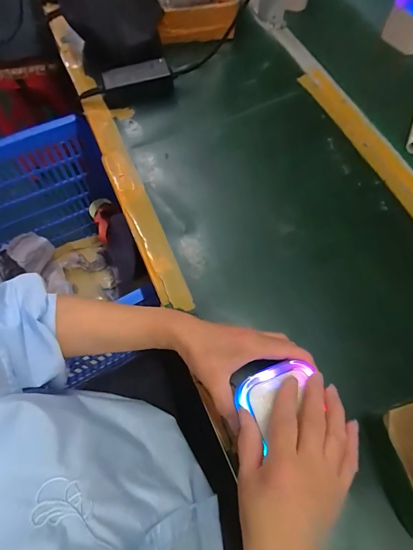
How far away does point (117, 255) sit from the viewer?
2.740ft

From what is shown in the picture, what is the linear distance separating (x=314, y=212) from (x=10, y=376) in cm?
44.1

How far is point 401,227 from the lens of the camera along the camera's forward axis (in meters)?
0.448

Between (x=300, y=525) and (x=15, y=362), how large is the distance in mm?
290

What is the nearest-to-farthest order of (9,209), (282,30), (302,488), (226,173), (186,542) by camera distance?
(302,488) → (186,542) → (226,173) → (282,30) → (9,209)

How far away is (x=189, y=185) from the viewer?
47.9 cm

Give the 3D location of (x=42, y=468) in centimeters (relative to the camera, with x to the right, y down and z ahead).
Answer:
(-11.8, 13.9, 21.4)

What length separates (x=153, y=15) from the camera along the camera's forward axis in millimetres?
561

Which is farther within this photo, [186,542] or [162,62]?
[162,62]

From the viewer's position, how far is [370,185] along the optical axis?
0.481 meters

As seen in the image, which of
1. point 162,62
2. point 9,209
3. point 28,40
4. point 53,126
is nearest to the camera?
point 162,62

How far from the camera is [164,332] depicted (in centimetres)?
33.5

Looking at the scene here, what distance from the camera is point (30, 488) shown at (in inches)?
7.95

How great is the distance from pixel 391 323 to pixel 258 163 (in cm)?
30.3

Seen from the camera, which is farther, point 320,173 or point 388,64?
point 388,64

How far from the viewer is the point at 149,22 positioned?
564 mm

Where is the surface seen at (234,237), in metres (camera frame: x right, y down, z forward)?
(0.042, -0.055, 0.450)

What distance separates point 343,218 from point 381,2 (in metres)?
0.787

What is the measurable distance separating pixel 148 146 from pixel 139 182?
73 mm

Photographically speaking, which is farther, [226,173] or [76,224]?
[76,224]

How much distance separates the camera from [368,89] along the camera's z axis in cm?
77.1

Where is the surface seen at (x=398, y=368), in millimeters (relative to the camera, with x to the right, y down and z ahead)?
(230, 113, 355)

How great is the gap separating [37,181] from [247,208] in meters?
0.581
